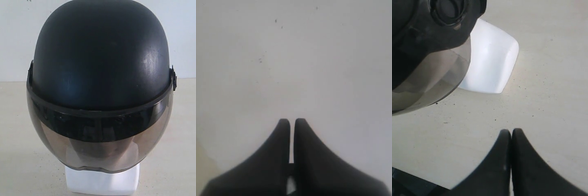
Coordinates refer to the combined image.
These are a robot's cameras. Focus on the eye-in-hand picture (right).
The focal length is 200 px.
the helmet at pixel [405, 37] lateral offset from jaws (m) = left by 0.071
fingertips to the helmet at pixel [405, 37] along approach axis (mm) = 41
